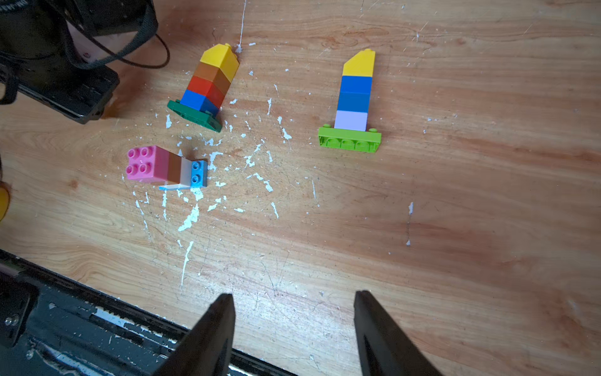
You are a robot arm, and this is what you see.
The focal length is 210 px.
Using only one horizontal arrow key, which one, right or left, walks a crosshair from the yellow brick at pixel (360, 65) onto the top pink brick at pixel (147, 169)?
=> left
Which word wrongly describes where the top pink brick at pixel (147, 169) is relative to the yellow brick at pixel (360, 65), right or left?
=> right
If you read the image row by row starting at the top edge, which of the top pink brick at pixel (147, 169) or the yellow brick at pixel (360, 65) comes up first?
=> the yellow brick
